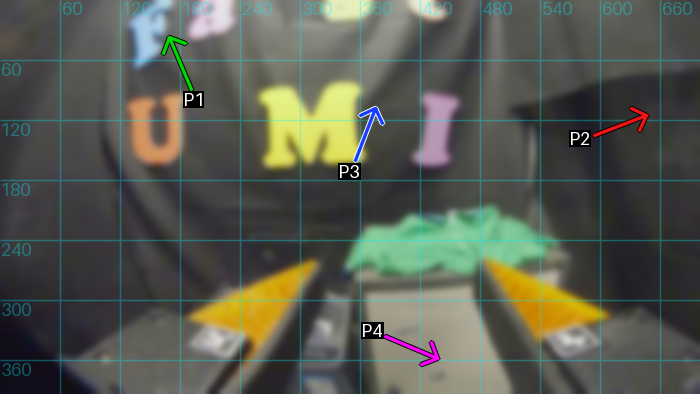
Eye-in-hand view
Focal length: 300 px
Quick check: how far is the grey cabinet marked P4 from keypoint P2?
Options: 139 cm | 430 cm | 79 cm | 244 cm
79 cm
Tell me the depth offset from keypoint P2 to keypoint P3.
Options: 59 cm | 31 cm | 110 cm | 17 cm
59 cm
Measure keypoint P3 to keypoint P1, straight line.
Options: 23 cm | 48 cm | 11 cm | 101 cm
101 cm
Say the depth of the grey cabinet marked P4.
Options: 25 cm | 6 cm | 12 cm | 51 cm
51 cm
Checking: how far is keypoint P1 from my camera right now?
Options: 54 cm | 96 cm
96 cm
